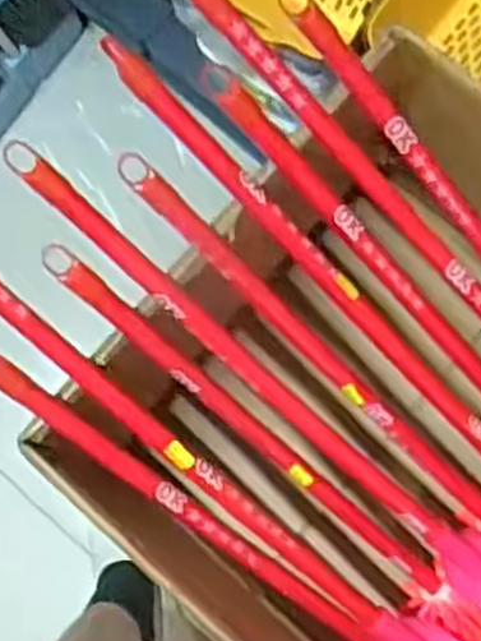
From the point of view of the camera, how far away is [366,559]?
0.848 meters

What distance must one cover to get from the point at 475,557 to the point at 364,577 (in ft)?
0.429

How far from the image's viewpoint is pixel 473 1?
3.473 feet

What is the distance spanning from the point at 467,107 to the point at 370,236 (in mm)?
111

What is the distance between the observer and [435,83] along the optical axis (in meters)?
0.680

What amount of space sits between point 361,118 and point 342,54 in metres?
0.049

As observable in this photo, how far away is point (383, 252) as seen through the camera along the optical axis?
69.1 centimetres

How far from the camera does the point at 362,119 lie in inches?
26.93

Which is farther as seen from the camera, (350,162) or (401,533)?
(401,533)

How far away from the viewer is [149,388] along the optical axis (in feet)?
2.946

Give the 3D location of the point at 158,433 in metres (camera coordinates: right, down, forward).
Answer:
(-0.057, 0.079, 0.656)

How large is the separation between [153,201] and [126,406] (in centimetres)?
14.1

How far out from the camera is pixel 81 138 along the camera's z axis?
61.33 inches

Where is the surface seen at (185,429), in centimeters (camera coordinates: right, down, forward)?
(-5.3, 10.5, 91.0)

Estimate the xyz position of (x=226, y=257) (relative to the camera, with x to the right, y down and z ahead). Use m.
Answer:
(-0.010, -0.043, 0.663)

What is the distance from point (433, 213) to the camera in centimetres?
71.0

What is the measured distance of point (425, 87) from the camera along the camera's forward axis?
0.702m

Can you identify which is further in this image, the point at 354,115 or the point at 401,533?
the point at 401,533

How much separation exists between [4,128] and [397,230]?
3.164 feet

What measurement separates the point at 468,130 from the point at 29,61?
37.02 inches

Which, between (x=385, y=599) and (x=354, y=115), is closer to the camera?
(x=354, y=115)
